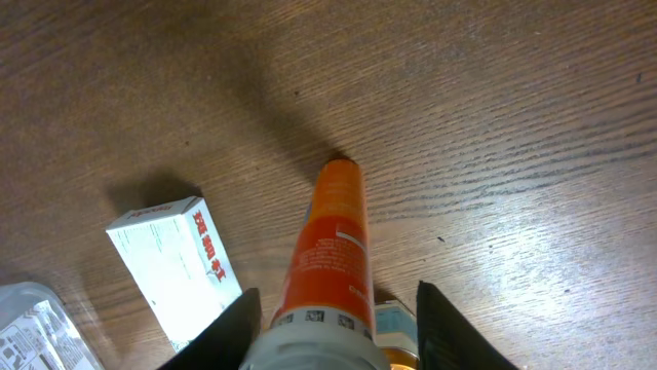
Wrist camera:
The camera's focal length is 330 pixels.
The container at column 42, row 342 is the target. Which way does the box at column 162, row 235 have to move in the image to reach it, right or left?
left
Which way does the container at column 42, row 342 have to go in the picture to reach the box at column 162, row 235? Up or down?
up
